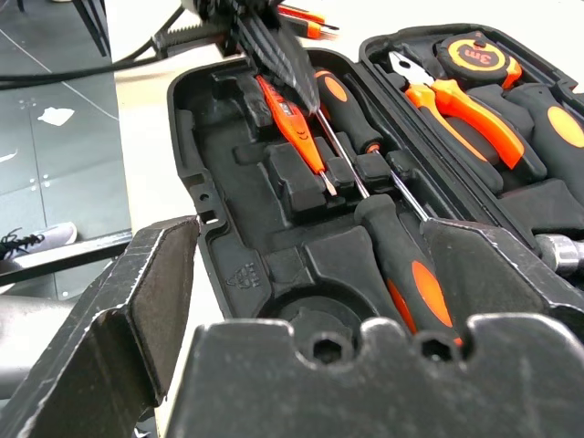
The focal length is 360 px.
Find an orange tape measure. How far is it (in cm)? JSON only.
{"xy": [481, 57], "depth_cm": 29.0}
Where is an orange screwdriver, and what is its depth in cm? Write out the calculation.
Location: (295, 129)
Endpoints: (287, 140), (308, 129)
Size in pixels = √((308 − 287)² + (140 − 129)²) = 24 px
Actual size ≈ 1.6 cm
Depth = focal length × actual size / size in pixels = 360 × 1.6 / 24 = 24.0 cm
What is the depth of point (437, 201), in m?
0.208
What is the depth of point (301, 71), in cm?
22.8
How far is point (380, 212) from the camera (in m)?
0.196
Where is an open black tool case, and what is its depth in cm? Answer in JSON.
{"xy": [228, 245], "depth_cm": 18.4}
